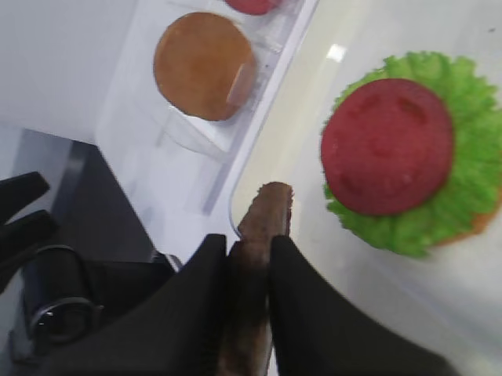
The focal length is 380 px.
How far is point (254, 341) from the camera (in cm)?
9.8
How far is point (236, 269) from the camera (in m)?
0.109
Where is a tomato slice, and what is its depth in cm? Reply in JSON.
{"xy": [387, 141], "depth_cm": 22.1}
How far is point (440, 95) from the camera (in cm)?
20.9
